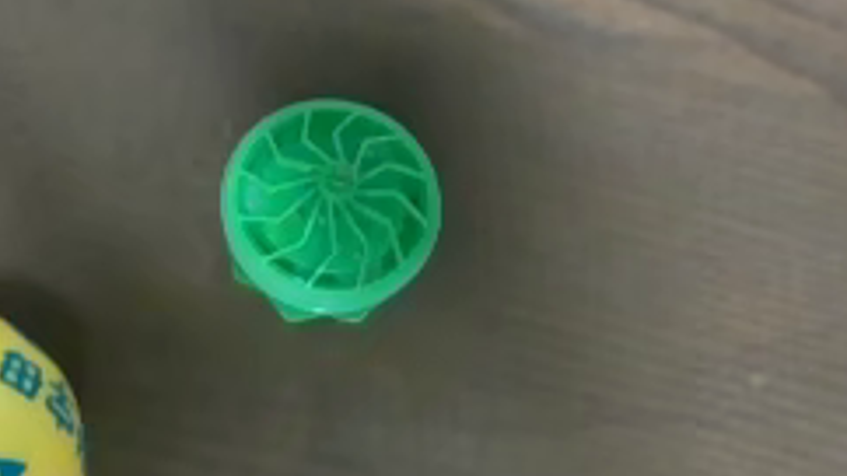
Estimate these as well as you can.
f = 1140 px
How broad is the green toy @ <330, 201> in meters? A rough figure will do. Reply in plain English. A gripper closing on the green toy @ <330, 201> needs an opening of about 0.05 m.
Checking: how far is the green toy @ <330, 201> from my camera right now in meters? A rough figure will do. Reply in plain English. The range from the camera to the green toy @ <330, 201> is 0.26 m.
